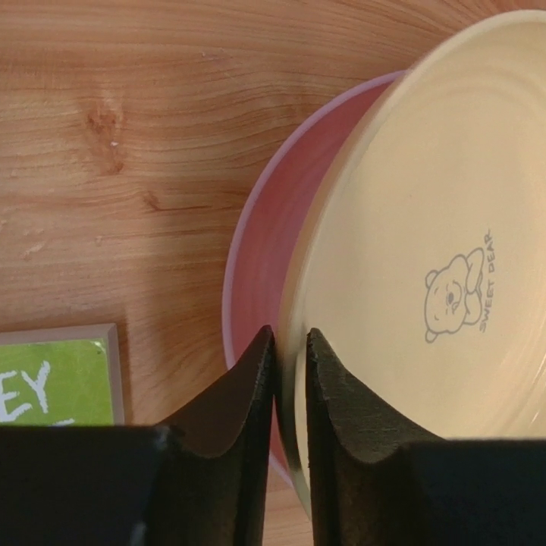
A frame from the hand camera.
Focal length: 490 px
(1) Which side of the green book near (24,378) is its far side from the gripper, left or right, as the camera sees it?
Solution: left
(2) Moving the green book near (24,378) the greatest distance sideways to touch a side border, which border, right or left, would it touch?
Solution: right
